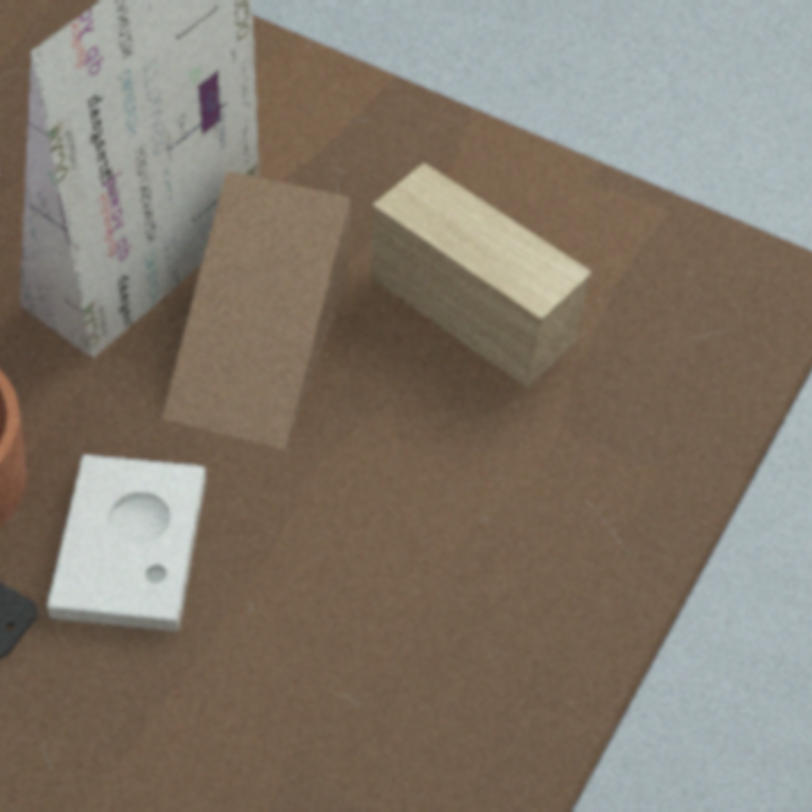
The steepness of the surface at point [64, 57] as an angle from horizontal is 90°.
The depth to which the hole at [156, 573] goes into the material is 5 millimetres.
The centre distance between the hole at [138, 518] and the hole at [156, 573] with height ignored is 27 millimetres.
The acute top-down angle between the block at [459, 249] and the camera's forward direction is 53°.
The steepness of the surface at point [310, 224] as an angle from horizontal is 30°.
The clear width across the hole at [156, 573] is 9 millimetres.
